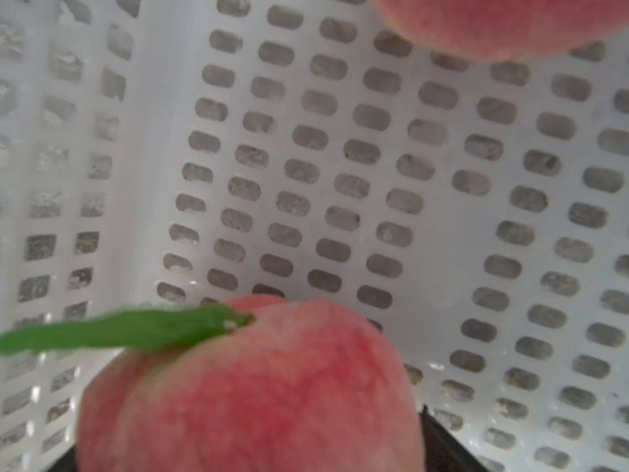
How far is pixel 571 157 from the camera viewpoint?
10.9 cm

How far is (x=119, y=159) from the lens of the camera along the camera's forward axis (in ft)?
0.317

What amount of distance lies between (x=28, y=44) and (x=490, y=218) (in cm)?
12.5

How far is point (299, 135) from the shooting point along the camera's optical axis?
107 mm

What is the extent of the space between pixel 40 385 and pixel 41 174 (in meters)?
0.059

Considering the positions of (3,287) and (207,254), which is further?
(207,254)

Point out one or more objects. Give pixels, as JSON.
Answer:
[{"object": "green leaf", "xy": [121, 332]}]

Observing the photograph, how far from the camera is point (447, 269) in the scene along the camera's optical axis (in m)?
0.113

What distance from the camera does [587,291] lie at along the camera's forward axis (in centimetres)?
11.3

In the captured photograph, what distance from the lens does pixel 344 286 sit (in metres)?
0.113

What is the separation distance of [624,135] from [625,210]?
0.019 metres

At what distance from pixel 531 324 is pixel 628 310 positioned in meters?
0.025

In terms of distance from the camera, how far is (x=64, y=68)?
7.4 cm

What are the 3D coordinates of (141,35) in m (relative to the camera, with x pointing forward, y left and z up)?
(0.092, 0.049, 0.052)

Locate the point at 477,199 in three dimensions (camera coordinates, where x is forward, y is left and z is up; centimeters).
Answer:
(11.0, -4.7, 1.0)

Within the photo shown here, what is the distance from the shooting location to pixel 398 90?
0.348 ft

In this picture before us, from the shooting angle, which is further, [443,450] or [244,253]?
[244,253]
